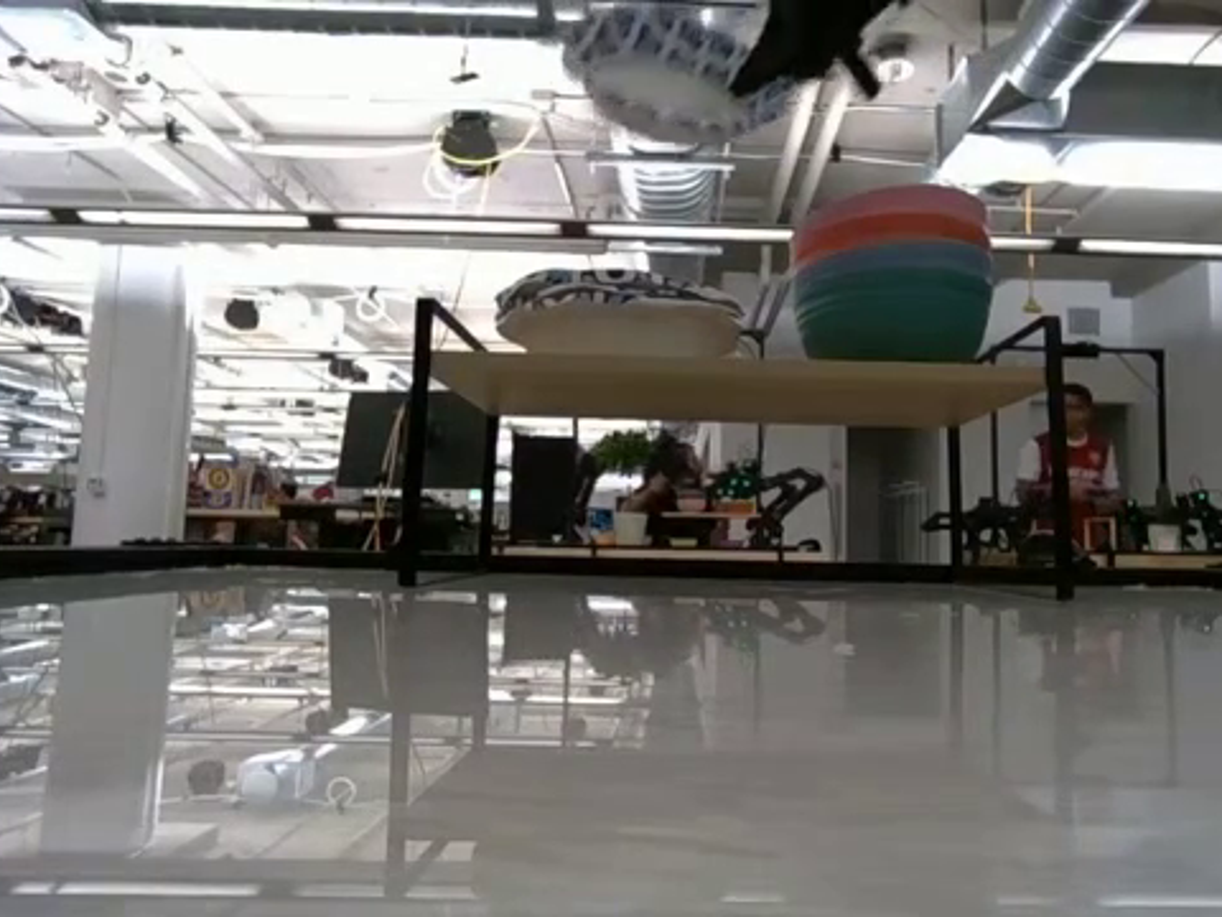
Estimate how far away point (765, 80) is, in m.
0.670
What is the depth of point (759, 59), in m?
0.654
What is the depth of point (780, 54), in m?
0.638
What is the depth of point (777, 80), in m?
0.667
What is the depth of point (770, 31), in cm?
65.0
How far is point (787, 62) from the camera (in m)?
0.647
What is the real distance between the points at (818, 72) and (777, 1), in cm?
6.4
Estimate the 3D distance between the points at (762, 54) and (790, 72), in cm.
2.7
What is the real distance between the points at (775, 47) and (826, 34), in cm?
4.7
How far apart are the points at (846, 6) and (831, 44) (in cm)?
4.9
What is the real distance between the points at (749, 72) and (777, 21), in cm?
4.2
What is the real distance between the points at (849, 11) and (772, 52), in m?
0.063
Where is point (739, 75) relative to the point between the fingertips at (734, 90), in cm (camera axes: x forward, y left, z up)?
-1.1, -0.4, 0.7
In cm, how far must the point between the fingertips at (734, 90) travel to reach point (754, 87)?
1.8
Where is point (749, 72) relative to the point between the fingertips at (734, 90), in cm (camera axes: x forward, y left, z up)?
-2.0, -1.1, 0.5
